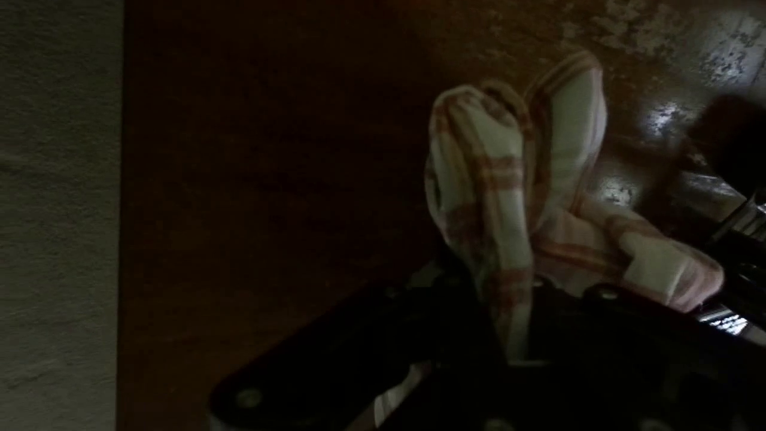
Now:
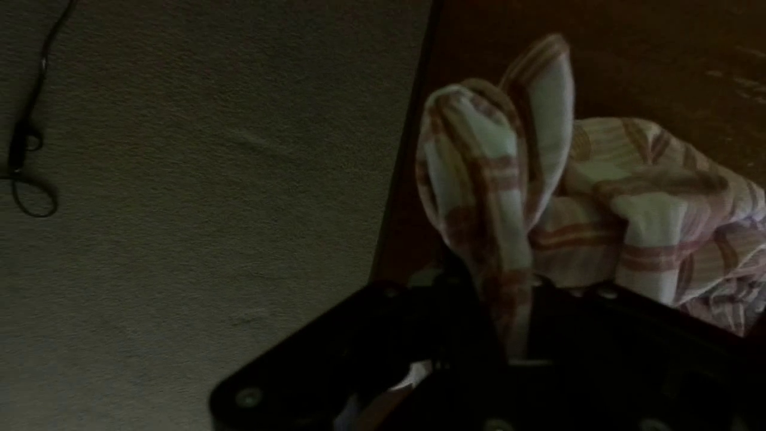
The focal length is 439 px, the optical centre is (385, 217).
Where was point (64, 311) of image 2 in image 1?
out of view
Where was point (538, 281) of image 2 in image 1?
on the gripper
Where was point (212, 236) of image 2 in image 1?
out of view
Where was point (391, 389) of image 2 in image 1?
on the gripper
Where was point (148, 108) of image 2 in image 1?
out of view
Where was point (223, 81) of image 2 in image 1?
out of view
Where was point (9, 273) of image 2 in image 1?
out of view
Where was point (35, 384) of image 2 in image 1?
out of view
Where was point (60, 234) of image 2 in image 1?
out of view
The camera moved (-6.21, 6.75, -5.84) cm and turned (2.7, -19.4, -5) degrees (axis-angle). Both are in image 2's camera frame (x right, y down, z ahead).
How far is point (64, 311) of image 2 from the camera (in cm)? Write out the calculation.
In image 1: out of view, so can't triangulate
Depth by eye ≈ 114.5 cm
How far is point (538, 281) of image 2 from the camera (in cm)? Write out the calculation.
In image 1: it moves with the camera, so can't triangulate
Depth by eye ≈ 12.8 cm
